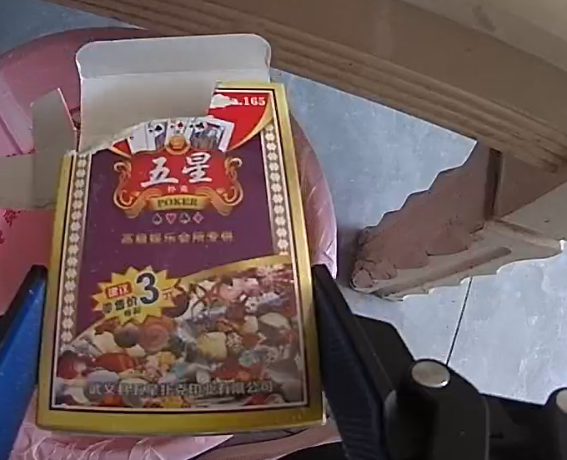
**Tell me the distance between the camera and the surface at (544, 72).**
6.1 inches

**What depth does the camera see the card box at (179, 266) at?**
4.3 inches

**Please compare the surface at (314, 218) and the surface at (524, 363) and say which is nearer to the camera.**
the surface at (314, 218)

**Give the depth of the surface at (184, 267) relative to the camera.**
4.3 inches

